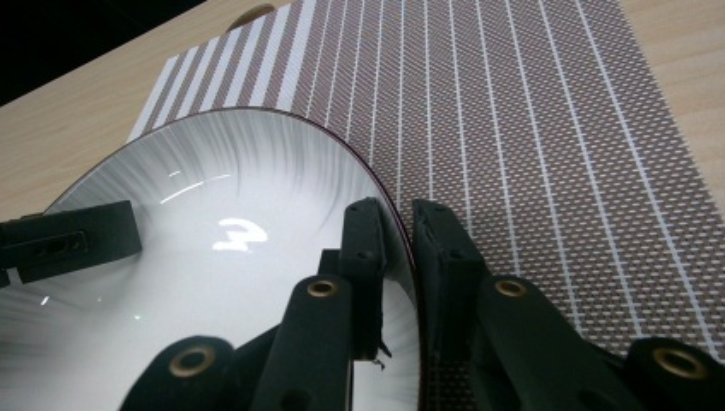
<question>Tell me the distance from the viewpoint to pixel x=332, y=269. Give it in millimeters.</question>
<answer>Roughly 81 millimeters.</answer>
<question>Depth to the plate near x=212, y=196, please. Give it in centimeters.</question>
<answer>Depth: 16.4 centimeters.</answer>
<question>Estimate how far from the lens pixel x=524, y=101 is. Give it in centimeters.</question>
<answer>I'd say 13.9 centimeters.</answer>
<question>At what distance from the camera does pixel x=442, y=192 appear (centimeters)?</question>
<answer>About 13.5 centimeters.</answer>
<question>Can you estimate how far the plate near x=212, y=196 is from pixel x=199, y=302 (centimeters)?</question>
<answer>I get 4.6 centimeters.</answer>
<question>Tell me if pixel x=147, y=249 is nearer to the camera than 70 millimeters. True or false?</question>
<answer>False</answer>
